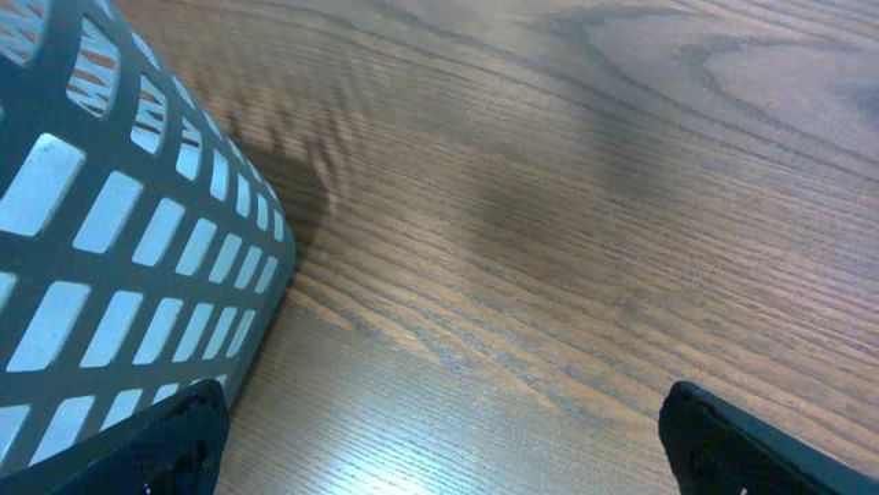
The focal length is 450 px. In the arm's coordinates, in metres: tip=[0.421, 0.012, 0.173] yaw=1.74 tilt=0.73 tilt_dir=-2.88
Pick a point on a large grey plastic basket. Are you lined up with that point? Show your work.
Large grey plastic basket: at (147, 248)
Spot straight below the gripper: (465, 384)
Gap right in the image ≈ -0.104 m
Gap up in the image ≈ 0.047 m
Image right, in the arm's axes = (cos(yaw), sin(yaw)) = (cos(1.74), sin(1.74)) = (-0.168, 0.986)
Image up, in the arm's axes = (-sin(yaw), cos(yaw)) = (-0.986, -0.168)
Move = gap right × image right + gap up × image up = -0.104 × (-0.168, 0.986) + 0.047 × (-0.986, -0.168) = (-0.029, -0.110) m
Goal = tip + move = (0.421, 0.012) + (-0.029, -0.110) = (0.392, -0.098) m
Length of the move = √((-0.029)² + (-0.110)²) = 0.114 m
Lined up (within 0.02 m)? 0.114 ≥ 0.02, so no
